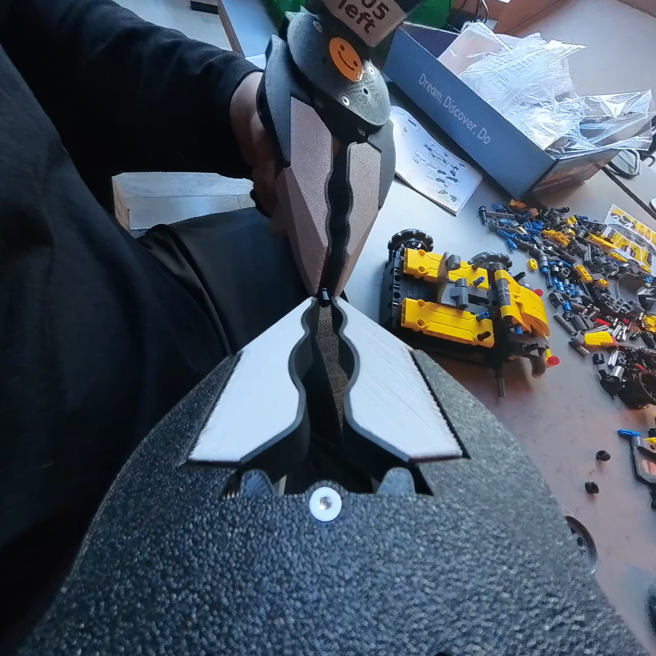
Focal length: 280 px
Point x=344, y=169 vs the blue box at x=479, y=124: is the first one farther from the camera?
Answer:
No.
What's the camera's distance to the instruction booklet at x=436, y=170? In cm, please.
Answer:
Roughly 36.4 centimeters.
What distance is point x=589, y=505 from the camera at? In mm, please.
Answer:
Roughly 197 millimeters.
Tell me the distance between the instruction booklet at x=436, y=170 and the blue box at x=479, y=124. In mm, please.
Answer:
Roughly 82 millimeters.
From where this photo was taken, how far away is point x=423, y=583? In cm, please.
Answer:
Roughly 4.2 centimeters.
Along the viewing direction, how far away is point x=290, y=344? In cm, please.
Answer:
Roughly 10.0 centimeters.
